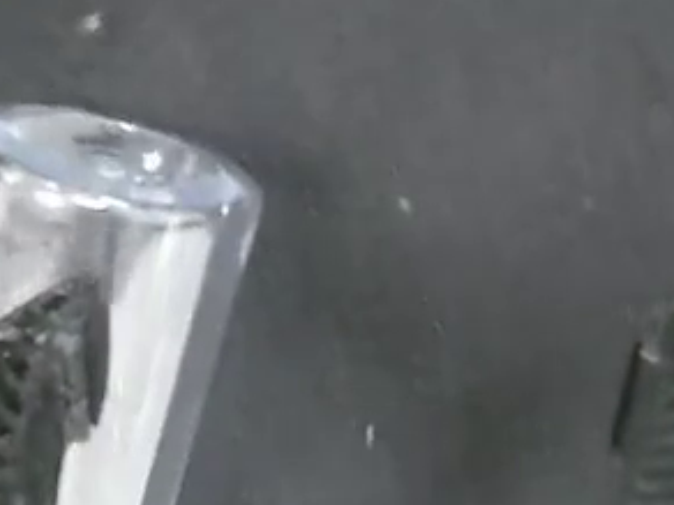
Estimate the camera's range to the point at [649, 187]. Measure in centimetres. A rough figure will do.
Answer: Roughly 16 cm from the viewpoint.
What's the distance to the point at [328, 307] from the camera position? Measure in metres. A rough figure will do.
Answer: I'd say 0.16 m.
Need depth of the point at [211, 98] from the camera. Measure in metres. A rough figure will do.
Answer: Somewhere near 0.14 m.
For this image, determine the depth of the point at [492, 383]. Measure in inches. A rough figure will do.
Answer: 7 in.
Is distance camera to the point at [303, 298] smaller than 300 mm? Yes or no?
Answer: Yes.
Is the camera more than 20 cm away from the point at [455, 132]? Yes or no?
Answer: No.
